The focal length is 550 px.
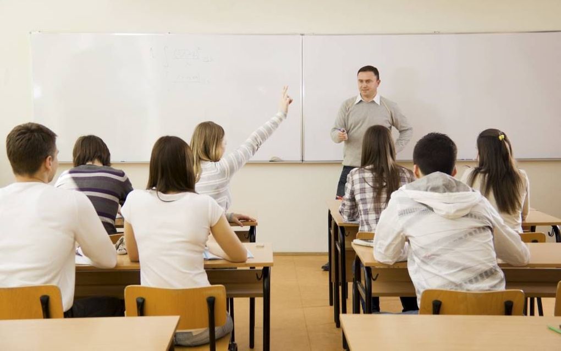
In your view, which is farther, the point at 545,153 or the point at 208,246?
the point at 545,153

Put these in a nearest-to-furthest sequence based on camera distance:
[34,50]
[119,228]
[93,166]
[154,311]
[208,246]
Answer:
[154,311]
[208,246]
[93,166]
[119,228]
[34,50]

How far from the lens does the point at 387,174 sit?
3.30 meters

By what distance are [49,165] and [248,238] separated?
172 cm

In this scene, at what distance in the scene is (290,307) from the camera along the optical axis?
13.6 ft

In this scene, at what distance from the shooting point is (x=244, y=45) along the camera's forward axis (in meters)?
5.48

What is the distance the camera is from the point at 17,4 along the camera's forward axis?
545 centimetres

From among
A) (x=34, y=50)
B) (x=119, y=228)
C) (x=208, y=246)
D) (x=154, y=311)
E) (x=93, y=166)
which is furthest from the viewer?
(x=34, y=50)

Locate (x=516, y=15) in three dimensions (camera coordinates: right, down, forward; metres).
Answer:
(2.38, -1.61, 5.50)

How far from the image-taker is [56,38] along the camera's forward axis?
5.44 meters

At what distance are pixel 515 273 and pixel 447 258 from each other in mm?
803

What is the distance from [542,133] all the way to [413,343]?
15.4ft

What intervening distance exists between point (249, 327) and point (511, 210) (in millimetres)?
1802

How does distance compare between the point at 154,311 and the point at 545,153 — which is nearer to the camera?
the point at 154,311

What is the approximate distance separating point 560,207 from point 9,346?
5575 millimetres

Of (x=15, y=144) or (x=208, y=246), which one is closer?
(x=15, y=144)

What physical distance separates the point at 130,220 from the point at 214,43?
346 cm

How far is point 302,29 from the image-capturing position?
5.49 meters

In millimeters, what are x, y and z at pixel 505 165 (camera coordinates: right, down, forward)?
(1314, -59, 3188)

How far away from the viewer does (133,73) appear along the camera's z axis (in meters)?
5.50

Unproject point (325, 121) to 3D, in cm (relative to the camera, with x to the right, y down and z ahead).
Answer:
(46, -55, 557)

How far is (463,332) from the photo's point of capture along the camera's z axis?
1635mm

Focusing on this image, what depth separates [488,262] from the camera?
2119mm
